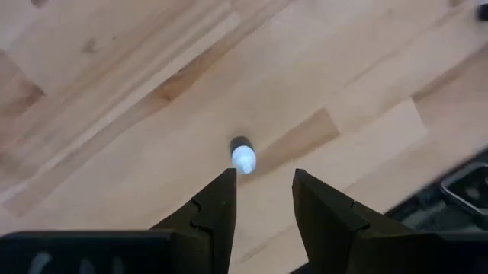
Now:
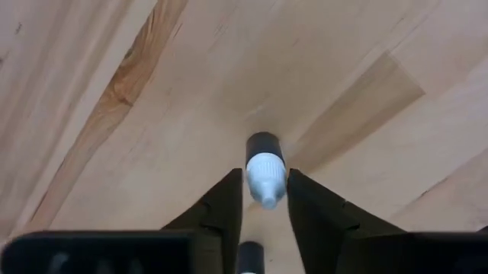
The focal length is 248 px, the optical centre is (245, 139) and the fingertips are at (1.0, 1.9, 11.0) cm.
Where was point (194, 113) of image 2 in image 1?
[204, 116]
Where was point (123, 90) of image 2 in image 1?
[169, 90]
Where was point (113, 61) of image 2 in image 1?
[170, 70]
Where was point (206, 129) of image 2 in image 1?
[210, 128]
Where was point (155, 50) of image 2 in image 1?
[198, 73]
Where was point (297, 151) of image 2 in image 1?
[264, 155]
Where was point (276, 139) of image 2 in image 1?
[252, 143]
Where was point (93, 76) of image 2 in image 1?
[153, 76]
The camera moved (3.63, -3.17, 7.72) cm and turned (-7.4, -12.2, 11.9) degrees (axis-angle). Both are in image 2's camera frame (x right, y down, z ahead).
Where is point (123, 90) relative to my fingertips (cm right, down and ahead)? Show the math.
Same point in image 1: (169, 90)
Lens distortion: small
With the camera's turn undone = (169, 90) rotated by (7.4, 12.2, -11.9) degrees = (211, 70)
Shift in x = 211 − 123 = 88 px
Pixels from centre = 211 − 245 = -34 px
Depth = (focal length × move right − pixels from centre × move ahead) / shift = (248 × 3.63 − (-34) × 7.72) / 88 = (900.24 − (-262.48)) / 88 = 1162.72 / 88 = 13.2 cm
Right of the camera = (x − centre x) × depth / focal length = (123 − 245) × 13.2 / 248 = -6.5 cm
Down from the camera = (y − centre y) × depth / focal length = (90 − 139) × 13.2 / 248 = -2.6 cm
From the fingertips = (right, down, depth) − fingertips = (-6.5, -2.6, 13.2) − (1.0, 1.9, 11.0) = (-7.5, -4.5, 2.2) cm
Would closing now pinch that exact spot? no
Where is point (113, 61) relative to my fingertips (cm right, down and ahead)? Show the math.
Same point in image 1: (170, 70)
Lens distortion: small
With the camera's turn undone = (170, 70) rotated by (7.4, 12.2, -11.9) degrees = (207, 50)
Shift in x = 207 − 113 = 94 px
Pixels from centre = 207 − 245 = -38 px
Depth = (focal length × move right − pixels from centre × move ahead) / shift = (248 × 3.63 − (-38) × 7.72) / 94 = (900.24 − (-293.36)) / 94 = 1193.6 / 94 = 12.7 cm
Right of the camera ≈ -6.9 cm
Down from the camera ≈ -4.1 cm
From the fingertips = (right, down, depth) − fingertips = (-6.9, -4.1, 12.7) − (1.0, 1.9, 11.0) = (-7.9, -6.0, 1.7) cm
Would closing now pinch that exact spot? no
